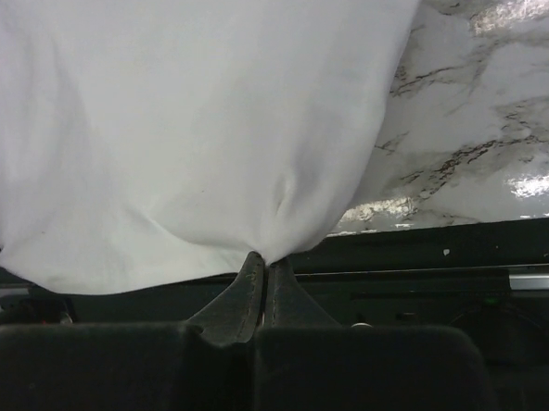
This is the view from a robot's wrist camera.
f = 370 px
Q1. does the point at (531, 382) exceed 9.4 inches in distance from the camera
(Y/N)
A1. N.

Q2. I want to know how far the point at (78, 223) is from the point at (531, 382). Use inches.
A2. 15.9 inches.

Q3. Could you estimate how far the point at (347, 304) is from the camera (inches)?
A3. 11.3 inches.

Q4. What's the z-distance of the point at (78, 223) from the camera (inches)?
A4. 15.4 inches.

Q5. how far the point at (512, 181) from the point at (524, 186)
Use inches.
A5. 0.3 inches.

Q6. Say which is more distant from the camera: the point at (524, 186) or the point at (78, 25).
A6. The point at (78, 25).

